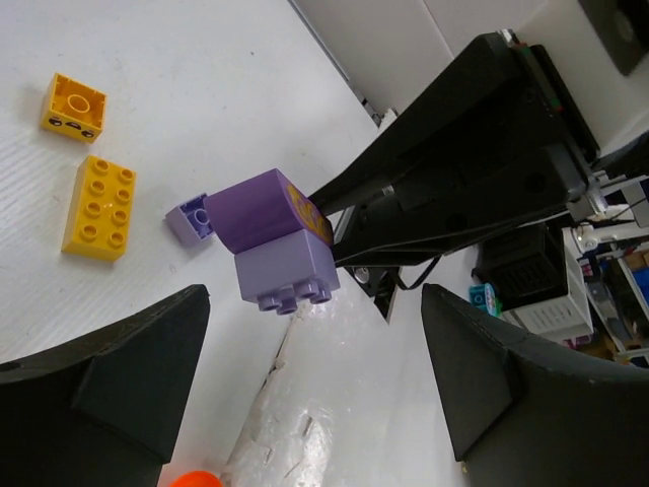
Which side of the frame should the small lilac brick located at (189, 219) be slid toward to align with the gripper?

Right.

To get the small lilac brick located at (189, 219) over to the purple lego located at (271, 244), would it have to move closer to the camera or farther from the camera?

Closer.

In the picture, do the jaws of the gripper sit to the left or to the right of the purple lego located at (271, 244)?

Right.

